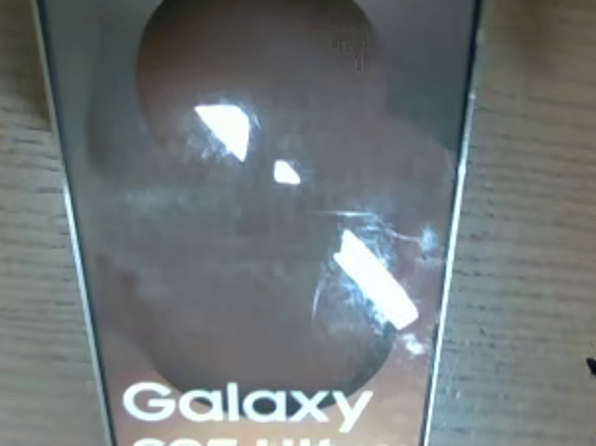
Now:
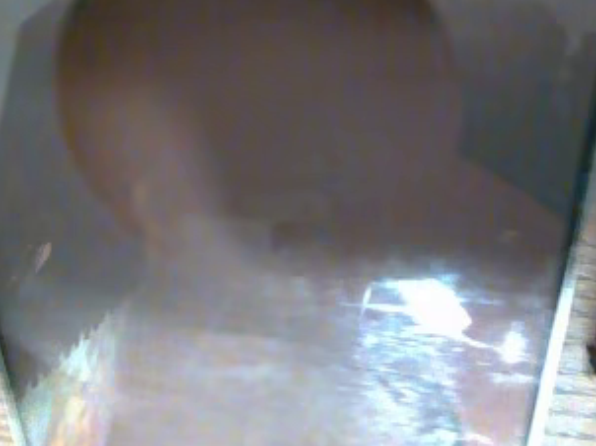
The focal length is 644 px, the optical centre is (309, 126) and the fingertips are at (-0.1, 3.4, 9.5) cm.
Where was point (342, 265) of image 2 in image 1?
[314, 186]
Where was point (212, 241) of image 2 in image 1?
[228, 171]
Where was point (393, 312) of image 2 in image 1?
[348, 216]
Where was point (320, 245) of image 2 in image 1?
[300, 173]
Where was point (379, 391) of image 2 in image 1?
[340, 273]
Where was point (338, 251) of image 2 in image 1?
[312, 177]
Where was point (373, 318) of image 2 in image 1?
[335, 221]
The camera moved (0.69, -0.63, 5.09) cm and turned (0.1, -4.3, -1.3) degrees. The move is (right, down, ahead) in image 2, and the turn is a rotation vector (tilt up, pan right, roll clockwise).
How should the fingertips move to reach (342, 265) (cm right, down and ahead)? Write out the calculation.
Match in image 1: (314, 186)
Lens distortion: small
With the camera's turn undone = (314, 186) rotated by (-0.1, 4.3, 1.3) degrees = (361, 188)
Parallax in y = 188 - 265 = -77 px
Pixels from centre = 188 - 126 = 62 px
Depth = (focal length * move down - pixels from centre * move ahead) / parallax = (644 * (-0.63) - 62 * 5.09) / (-77) = (-405.72 - 315.58) / (-77) = -721.3 / (-77) = 9.4 cm
Right of the camera = (x - centre x) * depth / focal length = (342 - 309) * 9.4 / 644 = 0.5 cm
Down from the camera = (y - centre y) * depth / focal length = (265 - 126) * 9.4 / 644 = 2.0 cm
From the fingertips = (right, down, depth) - fingertips = (0.5, 2.0, 9.4) - (-0.1, 3.4, 9.5) = (0.6, -1.4, -0.1) cm
Between the fingers? maybe
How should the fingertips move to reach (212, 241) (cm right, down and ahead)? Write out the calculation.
Match in image 1: (228, 171)
Lens distortion: small
With the camera's turn undone = (228, 171) rotated by (-0.1, 4.3, 1.3) degrees = (276, 171)
Parallax in y = 171 - 241 = -70 px
Pixels from centre = 171 - 126 = 45 px
Depth = (focal length * move down - pixels from centre * move ahead) / parallax = (644 * (-0.63) - 45 * 5.09) / (-70) = (-405.72 - 229.05) / (-70) = -634.77 / (-70) = 9.1 cm
Right of the camera = (x - centre x) * depth / focal length = (212 - 309) * 9.1 / 644 = -1.4 cm
Down from the camera = (y - centre y) * depth / focal length = (241 - 126) * 9.1 / 644 = 1.6 cm
From the fingertips = (right, down, depth) - fingertips = (-1.4, 1.6, 9.1) - (-0.1, 3.4, 9.5) = (-1.3, -1.8, -0.4) cm
Between the fingers? maybe
